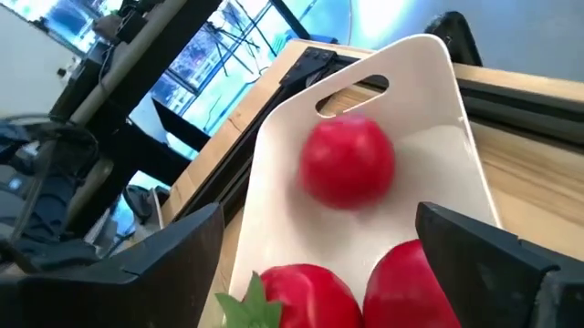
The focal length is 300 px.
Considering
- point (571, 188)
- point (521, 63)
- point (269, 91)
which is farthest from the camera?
point (521, 63)

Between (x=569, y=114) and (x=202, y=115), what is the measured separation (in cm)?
286.1

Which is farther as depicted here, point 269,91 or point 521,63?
point 521,63

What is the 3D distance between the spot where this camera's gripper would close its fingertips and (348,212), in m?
0.130

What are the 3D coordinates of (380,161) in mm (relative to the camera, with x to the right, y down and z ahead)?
(52, -2, 186)

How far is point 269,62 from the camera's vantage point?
2.370 m

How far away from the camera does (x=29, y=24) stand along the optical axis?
6.590 ft

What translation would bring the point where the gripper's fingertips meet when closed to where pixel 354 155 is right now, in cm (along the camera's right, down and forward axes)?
(2.5, -2.4, 7.5)

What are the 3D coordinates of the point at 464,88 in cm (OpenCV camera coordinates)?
(11.8, -5.3, 20.7)

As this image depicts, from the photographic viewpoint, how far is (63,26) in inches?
82.98

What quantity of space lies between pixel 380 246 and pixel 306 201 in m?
0.065

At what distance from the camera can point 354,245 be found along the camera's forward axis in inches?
8.51

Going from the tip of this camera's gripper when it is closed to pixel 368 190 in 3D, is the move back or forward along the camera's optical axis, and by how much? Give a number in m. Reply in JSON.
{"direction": "forward", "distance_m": 0.080}

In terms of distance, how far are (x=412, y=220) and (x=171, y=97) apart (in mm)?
3157

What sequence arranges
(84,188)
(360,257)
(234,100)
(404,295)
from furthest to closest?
(234,100) → (84,188) → (360,257) → (404,295)

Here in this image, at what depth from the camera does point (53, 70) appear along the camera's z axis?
2161 millimetres

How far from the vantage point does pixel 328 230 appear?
0.234 metres

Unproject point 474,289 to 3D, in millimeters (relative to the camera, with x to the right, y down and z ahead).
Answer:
(47, 33, 77)

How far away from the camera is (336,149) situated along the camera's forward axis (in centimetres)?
18.8

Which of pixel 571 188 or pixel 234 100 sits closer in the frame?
pixel 571 188

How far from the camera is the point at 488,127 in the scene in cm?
20.1

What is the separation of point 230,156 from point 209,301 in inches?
6.39

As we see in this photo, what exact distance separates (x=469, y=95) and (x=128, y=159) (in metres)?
0.588

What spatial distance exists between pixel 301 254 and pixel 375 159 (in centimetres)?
8.3

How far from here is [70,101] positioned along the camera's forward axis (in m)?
0.545

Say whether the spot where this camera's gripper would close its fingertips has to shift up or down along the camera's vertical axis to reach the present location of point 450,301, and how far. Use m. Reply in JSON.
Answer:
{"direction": "down", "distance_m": 0.022}

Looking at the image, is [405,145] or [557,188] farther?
[405,145]
